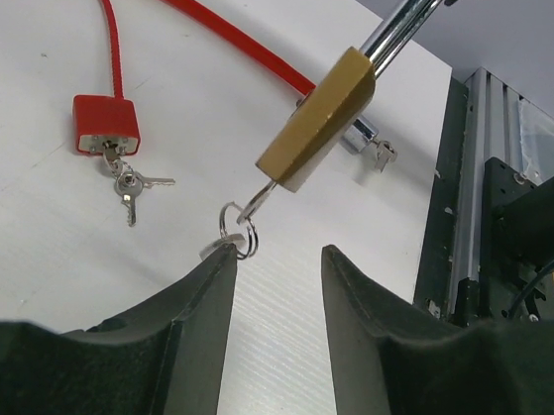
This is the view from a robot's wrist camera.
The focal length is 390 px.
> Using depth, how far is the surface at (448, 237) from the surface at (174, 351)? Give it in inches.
Approximately 12.7 inches.
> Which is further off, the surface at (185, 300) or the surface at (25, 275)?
The surface at (25, 275).
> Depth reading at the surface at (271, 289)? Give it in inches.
Approximately 8.9 inches.
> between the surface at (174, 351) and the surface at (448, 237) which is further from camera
The surface at (448, 237).
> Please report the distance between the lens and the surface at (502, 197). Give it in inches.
Approximately 14.1 inches.
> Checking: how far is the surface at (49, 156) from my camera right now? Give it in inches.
Approximately 8.4 inches.
